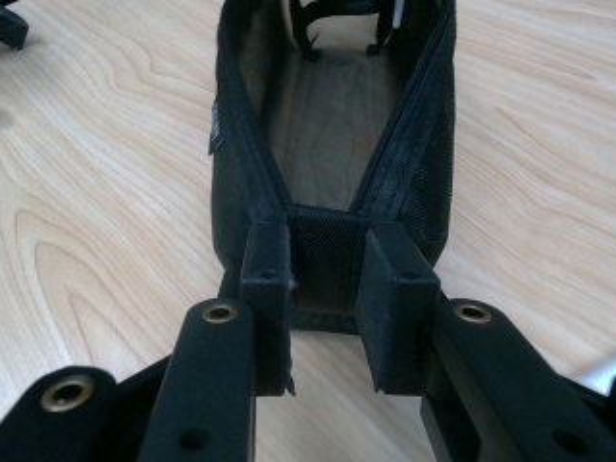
- Given the unzipped pouch at (x=335, y=116) and the surface at (x=285, y=328), return the one closer to the camera.
A: the surface at (x=285, y=328)
B: the unzipped pouch at (x=335, y=116)
- A: the surface at (x=285, y=328)
- Given the surface at (x=528, y=95) and the surface at (x=503, y=237), return the one closer to the camera.
A: the surface at (x=503, y=237)
B: the surface at (x=528, y=95)
- A: the surface at (x=503, y=237)
- Given the surface at (x=360, y=280) and the surface at (x=274, y=339), return the one closer to the camera.
A: the surface at (x=360, y=280)
B: the surface at (x=274, y=339)
- B: the surface at (x=274, y=339)
- What is the depth value of the surface at (x=272, y=301)?
A: 1.1 in
B: 3.0 in
C: 1.8 in
- B: 3.0 in
- How far off is the surface at (x=424, y=339) from whoever took this picture?
A: 1.9 in
B: 7.5 in
C: 3.0 in
D: 4.8 in
- C: 3.0 in
